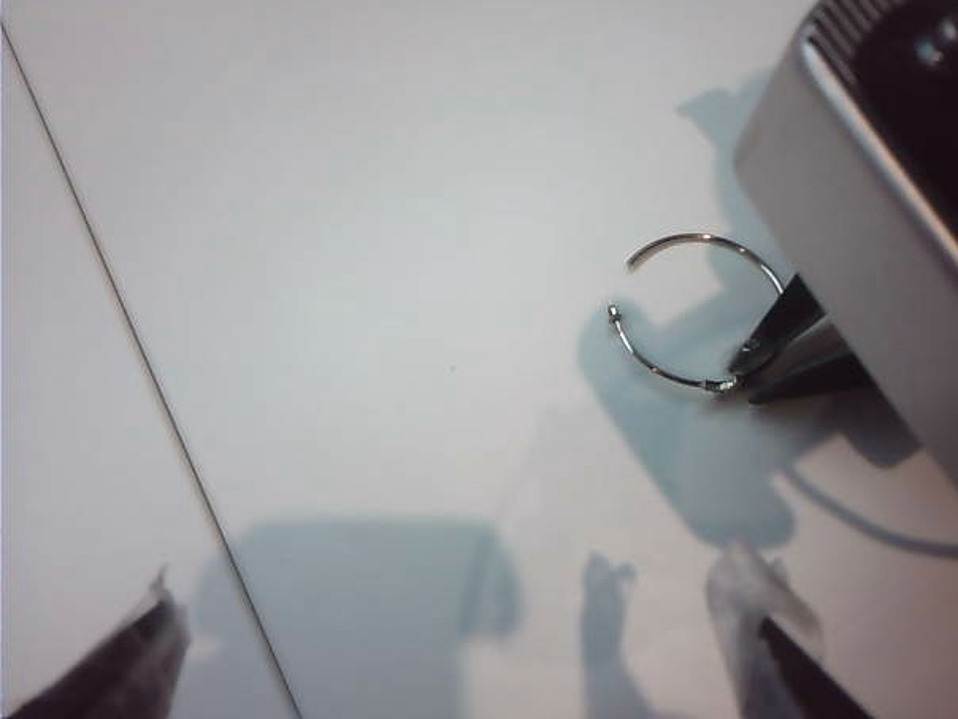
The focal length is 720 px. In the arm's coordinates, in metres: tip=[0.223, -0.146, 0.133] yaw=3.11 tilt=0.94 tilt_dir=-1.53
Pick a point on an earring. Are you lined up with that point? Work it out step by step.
Earring: pixel (700, 308)
Spot straight below the gripper: (522, 649)
Gap right in the picture ≈ 0.054 m
Gap up in the picture ≈ 0.099 m
Picture right, in the arm's axes = (cos(yaw), sin(yaw)) = (cos(3.11), sin(3.11)) = (-1.000, 0.032)
Picture up, in the arm's axes = (-sin(yaw), cos(yaw)) = (-0.032, -1.000)
Move = gap right · picture right + gap up · picture up = 0.054 · (-1.000, 0.032) + 0.099 · (-0.032, -1.000) = (-0.057, -0.097) m
Target = tip + move = (0.223, -0.146) + (-0.057, -0.097) = (0.166, -0.243) m
Distance to move = √((-0.057)² + (-0.097)²) = 0.113 m
Lined up (within 0.02 m)? 0.113 ≥ 0.02, so no
